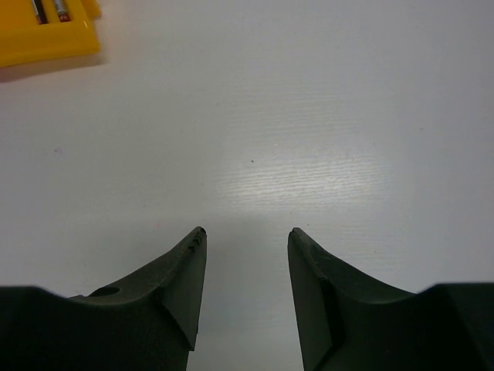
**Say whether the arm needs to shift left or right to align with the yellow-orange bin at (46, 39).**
left

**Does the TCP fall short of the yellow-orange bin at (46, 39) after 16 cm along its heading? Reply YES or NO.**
YES

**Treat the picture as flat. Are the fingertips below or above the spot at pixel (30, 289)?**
above

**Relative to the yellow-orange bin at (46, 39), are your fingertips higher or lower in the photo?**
lower

